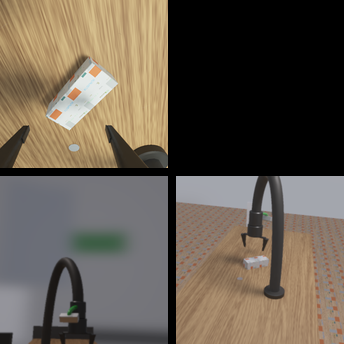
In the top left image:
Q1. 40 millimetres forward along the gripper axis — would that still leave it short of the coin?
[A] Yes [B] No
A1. A

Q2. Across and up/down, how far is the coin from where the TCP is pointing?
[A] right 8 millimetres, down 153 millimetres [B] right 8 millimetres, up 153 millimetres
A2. A

